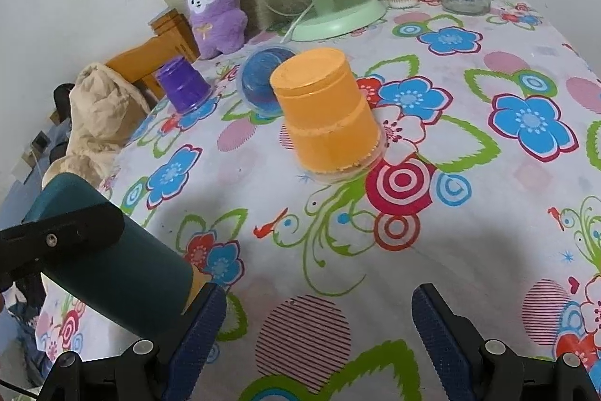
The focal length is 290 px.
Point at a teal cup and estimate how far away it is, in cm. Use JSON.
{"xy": [116, 265], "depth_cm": 11.2}
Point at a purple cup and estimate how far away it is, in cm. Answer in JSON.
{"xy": [182, 83], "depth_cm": 36.2}
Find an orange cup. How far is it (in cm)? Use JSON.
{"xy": [328, 113], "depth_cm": 17.7}
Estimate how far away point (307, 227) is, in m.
0.202
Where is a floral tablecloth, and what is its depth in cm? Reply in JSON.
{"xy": [510, 218], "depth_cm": 15.3}
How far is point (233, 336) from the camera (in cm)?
17.1
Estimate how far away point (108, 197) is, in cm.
35.2
